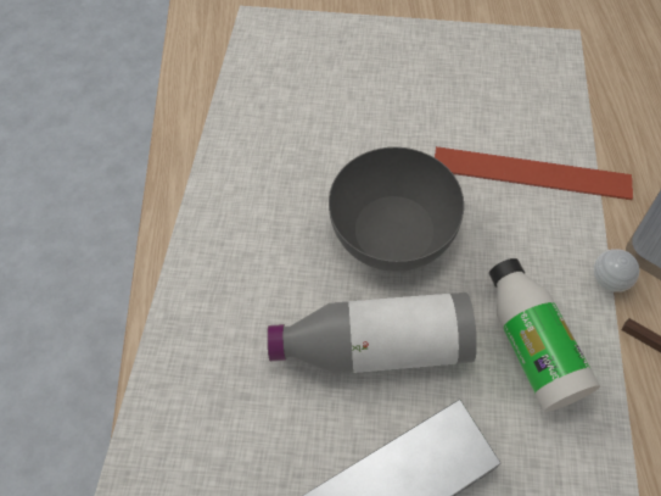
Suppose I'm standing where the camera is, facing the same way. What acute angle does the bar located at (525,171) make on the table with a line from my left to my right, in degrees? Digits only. 12
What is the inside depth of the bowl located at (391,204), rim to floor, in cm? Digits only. 5
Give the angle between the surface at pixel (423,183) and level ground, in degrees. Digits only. 58
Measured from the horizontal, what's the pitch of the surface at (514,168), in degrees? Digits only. 0
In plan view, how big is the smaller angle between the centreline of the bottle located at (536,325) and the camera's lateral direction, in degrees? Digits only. 72
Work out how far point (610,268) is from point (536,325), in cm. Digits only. 10
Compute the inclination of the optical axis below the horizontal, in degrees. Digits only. 61
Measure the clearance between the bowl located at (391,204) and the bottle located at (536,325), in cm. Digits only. 4
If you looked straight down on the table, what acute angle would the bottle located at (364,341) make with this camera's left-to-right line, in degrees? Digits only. 3
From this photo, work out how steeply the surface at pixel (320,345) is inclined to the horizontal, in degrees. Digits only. 41
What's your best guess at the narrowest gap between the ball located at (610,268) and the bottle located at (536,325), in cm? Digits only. 5
